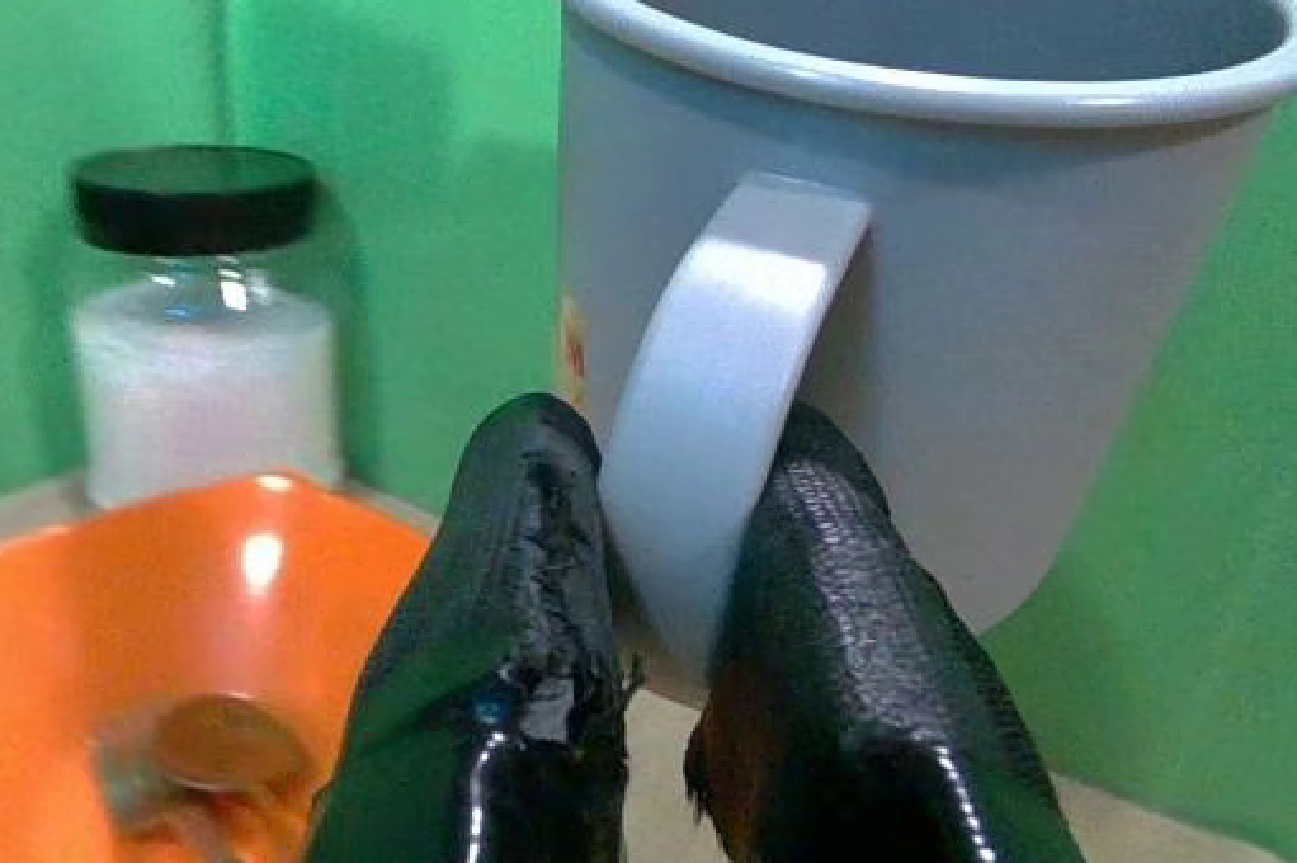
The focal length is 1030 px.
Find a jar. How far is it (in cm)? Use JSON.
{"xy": [201, 359], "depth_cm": 40.4}
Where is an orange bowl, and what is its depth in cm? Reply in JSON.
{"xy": [26, 643], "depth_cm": 31.3}
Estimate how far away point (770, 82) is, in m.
0.08
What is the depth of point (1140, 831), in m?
0.33
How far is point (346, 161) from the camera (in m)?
0.45
